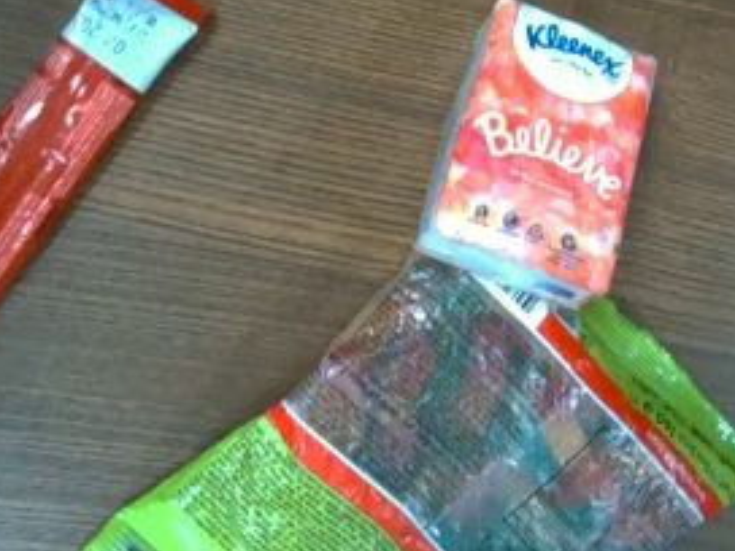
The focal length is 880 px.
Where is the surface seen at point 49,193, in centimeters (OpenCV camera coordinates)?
(-9.0, -2.3, 25.0)

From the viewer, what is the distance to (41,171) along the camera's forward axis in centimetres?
24.8

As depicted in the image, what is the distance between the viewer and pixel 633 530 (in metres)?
0.267

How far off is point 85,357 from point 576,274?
0.147 meters

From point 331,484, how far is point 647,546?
10.0 centimetres

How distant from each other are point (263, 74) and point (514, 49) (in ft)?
0.247

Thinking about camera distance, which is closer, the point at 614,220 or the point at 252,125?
the point at 614,220

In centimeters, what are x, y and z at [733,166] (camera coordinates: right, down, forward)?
(11.9, -3.5, 28.3)

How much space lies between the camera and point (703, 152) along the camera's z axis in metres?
0.281

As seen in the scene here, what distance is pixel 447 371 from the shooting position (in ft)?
0.839

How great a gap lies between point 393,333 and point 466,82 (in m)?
0.075

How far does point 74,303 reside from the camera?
264mm

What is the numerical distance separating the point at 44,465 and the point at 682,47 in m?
0.238

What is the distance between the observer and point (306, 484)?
0.258 meters

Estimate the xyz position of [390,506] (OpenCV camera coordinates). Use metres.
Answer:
(0.007, 0.069, 0.260)

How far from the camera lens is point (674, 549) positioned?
294mm

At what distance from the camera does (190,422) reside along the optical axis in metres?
0.272

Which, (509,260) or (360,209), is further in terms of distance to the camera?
(360,209)

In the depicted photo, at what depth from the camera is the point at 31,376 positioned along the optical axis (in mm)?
265
